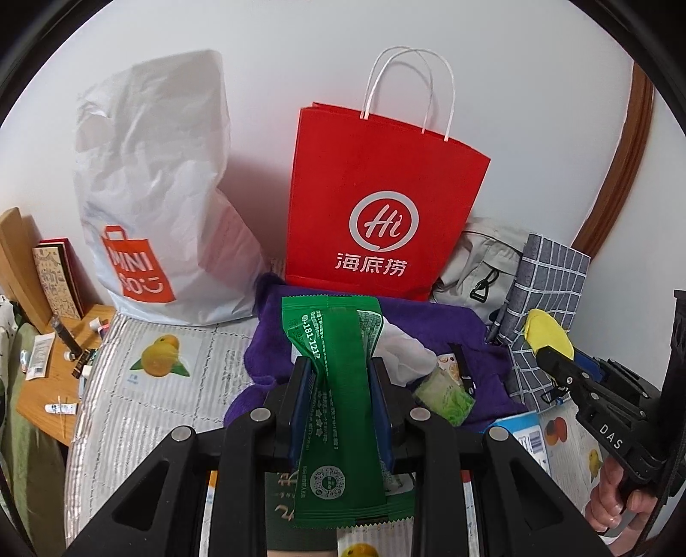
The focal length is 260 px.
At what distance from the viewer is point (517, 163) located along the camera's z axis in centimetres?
35.5

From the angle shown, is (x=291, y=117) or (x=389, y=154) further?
(x=291, y=117)

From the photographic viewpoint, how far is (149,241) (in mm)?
189

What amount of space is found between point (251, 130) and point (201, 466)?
0.387 metres

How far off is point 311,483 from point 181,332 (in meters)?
0.310

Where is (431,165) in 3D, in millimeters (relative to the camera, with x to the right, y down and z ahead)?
(103, -146, 252)

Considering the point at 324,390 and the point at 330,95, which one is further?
the point at 330,95

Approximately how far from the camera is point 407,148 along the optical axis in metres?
0.238

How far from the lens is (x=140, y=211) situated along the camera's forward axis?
170mm

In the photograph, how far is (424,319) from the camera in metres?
0.398

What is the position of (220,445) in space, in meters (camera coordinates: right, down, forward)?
(-0.038, 0.047, 0.068)

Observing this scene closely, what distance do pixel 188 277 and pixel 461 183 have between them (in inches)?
12.59

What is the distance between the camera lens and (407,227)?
30.7 cm

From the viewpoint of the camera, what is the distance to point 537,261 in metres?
0.308

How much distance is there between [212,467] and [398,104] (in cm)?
42.2

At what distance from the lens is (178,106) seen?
0.419 ft

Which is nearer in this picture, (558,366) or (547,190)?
(558,366)

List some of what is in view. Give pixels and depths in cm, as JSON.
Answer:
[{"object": "yellow pouch", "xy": [549, 334], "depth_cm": 16.0}, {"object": "bed", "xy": [146, 411], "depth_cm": 22.9}, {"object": "green packet", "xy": [339, 411], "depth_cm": 10.1}, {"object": "red paper bag", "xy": [382, 206], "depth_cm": 28.6}, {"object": "purple cloth", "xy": [429, 321], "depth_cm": 39.9}, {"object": "white plastic bag", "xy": [163, 193], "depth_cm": 17.1}]
